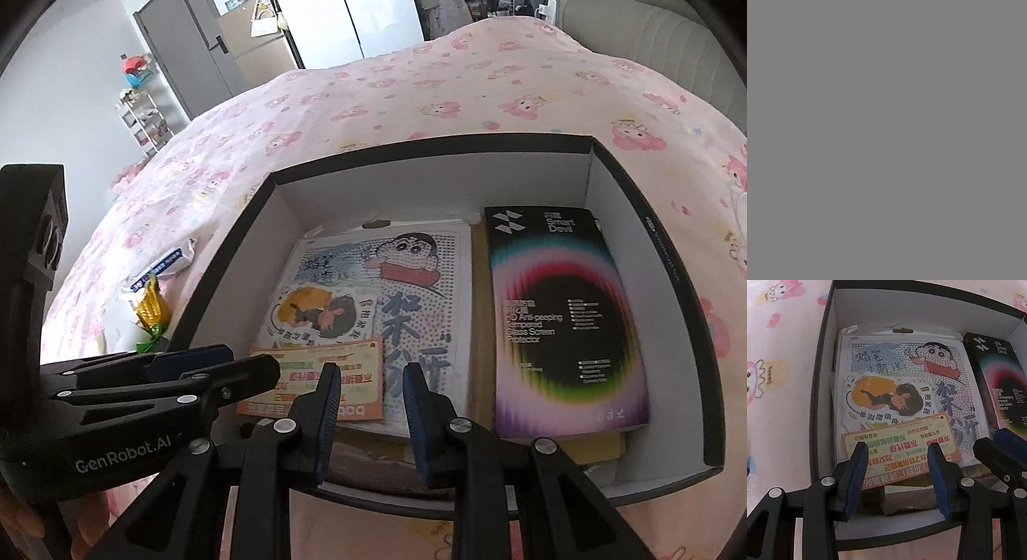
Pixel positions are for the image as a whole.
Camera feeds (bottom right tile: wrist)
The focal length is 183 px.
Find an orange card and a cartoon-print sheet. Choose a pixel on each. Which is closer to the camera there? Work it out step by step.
Orange card: pixel (900, 445), depth ≈ 16.9 cm
Cartoon-print sheet: pixel (898, 356), depth ≈ 21.1 cm
Comparison: 16.9 < 21.1
Answer: orange card
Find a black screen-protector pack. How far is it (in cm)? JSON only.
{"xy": [1004, 386], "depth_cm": 22.5}
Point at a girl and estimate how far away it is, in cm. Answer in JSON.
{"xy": [886, 398], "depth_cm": 18.8}
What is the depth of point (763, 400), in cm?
17.6
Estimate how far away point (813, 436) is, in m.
0.10
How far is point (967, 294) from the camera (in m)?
0.20
